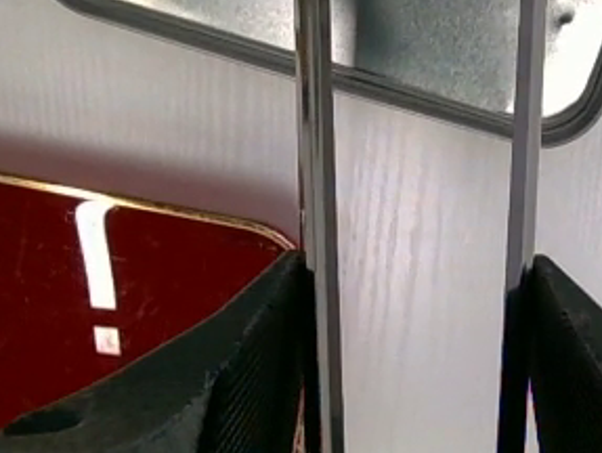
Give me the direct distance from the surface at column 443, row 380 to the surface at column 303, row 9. 0.14 m or so.
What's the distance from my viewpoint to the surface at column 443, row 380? It's 0.30 m away.
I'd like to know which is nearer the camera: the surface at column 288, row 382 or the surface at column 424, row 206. The surface at column 288, row 382 is the nearer one.
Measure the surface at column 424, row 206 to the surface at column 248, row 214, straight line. It comes to 0.06 m.
